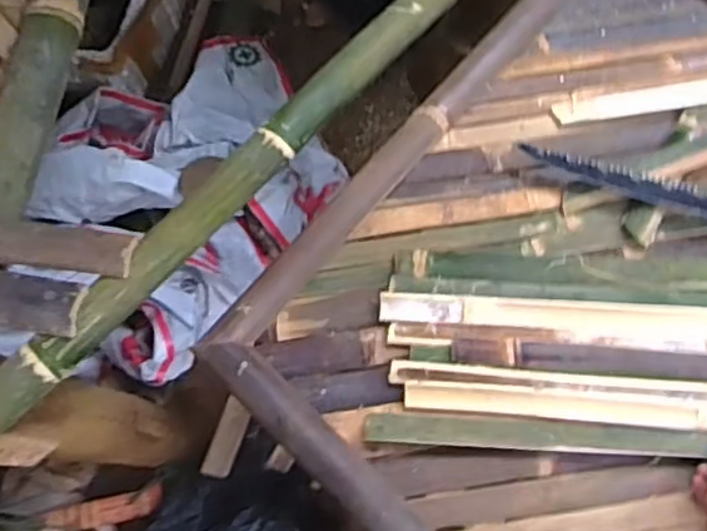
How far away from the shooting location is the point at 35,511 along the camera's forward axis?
4.523 ft

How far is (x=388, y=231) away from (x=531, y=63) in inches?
12.02

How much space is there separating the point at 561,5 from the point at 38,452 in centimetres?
89.5

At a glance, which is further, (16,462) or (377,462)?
(16,462)

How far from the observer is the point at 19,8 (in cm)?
101.3

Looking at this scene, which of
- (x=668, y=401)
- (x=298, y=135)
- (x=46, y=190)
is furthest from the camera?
(x=46, y=190)

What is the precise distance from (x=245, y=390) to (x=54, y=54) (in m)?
0.504

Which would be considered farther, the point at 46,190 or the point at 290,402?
the point at 46,190

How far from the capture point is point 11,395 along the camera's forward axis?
82.0 cm

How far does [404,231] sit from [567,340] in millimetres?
241

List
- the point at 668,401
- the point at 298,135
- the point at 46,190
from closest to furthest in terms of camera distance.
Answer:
the point at 668,401 < the point at 298,135 < the point at 46,190

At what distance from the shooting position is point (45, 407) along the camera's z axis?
40.09 inches

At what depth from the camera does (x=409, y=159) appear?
91.6 centimetres

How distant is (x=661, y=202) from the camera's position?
0.834m

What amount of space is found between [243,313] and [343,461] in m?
0.210

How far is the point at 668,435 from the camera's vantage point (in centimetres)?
75.8

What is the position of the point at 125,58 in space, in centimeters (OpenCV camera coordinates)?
(-46.4, -43.4, 158.6)

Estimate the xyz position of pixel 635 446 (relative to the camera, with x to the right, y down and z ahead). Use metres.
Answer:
(0.308, 0.197, 0.759)

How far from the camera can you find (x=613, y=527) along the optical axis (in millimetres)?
750

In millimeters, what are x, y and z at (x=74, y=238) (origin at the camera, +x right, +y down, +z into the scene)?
(-300, -31, 850)

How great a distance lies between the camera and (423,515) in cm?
79.4

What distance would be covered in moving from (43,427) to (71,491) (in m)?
0.488
